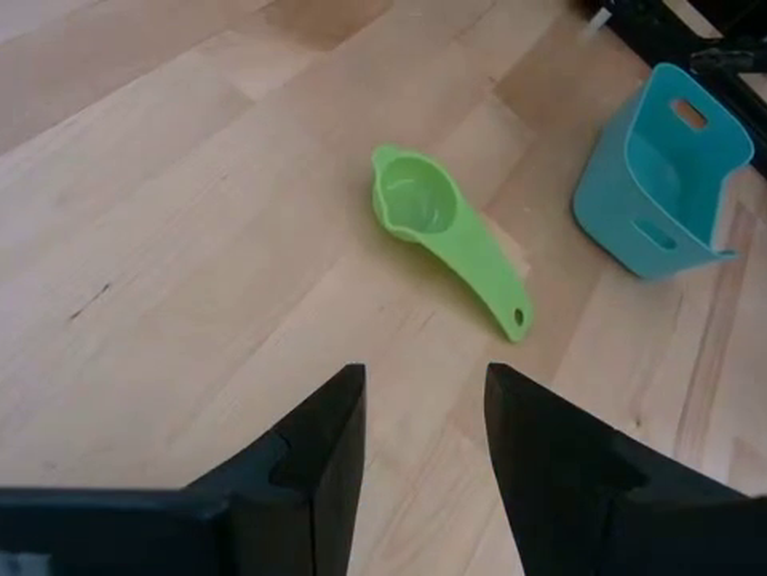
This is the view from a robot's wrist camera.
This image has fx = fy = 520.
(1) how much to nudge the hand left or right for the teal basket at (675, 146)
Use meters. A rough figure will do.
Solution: right: 0.24 meters
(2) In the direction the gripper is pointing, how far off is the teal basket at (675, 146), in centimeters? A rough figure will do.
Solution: 35 centimeters
